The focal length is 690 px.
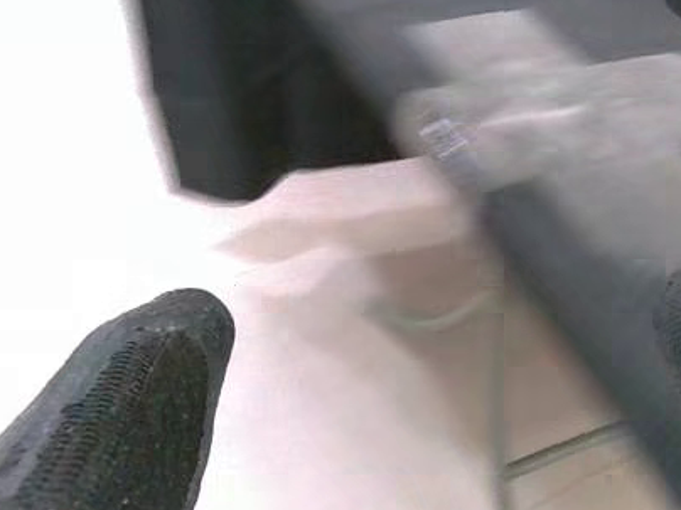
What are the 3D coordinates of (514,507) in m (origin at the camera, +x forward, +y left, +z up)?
(0.789, -0.202, -0.292)

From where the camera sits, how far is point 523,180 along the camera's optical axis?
0.713 ft

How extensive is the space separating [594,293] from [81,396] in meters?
0.157

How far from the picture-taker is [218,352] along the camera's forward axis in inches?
3.91

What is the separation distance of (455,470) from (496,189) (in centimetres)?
65.8

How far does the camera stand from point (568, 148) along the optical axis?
0.754 ft

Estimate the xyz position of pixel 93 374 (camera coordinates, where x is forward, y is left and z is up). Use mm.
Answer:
(76, 26, -13)

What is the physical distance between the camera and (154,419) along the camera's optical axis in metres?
0.076

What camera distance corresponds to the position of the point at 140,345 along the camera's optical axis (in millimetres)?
80

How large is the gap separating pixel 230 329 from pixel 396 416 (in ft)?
2.479

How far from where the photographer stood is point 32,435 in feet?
0.224

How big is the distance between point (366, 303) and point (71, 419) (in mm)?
862

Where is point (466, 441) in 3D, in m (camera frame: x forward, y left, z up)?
(0.822, -0.151, -0.224)

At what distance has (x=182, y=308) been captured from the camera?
0.309 ft

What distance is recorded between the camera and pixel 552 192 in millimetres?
215

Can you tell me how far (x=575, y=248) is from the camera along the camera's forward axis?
204 millimetres
